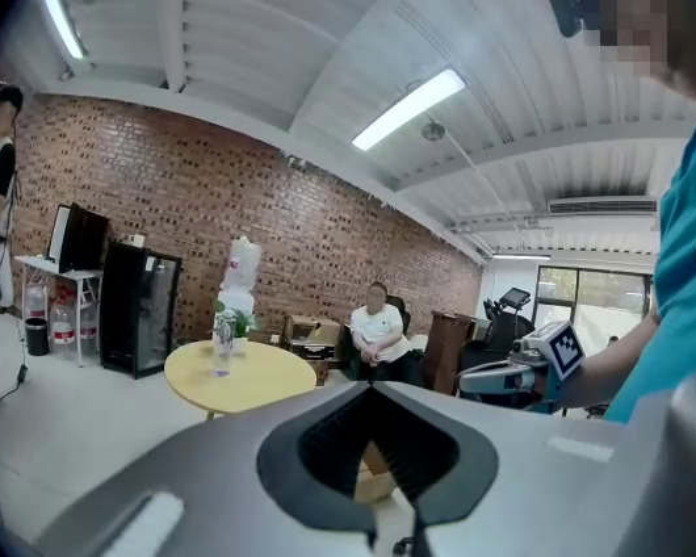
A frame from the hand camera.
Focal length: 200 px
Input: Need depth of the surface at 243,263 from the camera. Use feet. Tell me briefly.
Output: Roughly 7.9 feet from the viewpoint.
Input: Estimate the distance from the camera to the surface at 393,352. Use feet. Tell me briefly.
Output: 7.6 feet from the camera.
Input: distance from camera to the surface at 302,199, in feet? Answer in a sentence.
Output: I'd estimate 11.0 feet.
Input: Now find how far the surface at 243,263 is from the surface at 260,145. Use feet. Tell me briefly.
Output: Estimated: 7.0 feet.
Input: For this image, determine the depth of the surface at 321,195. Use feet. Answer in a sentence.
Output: The depth is 11.5 feet.
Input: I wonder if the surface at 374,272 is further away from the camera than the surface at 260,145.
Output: Yes
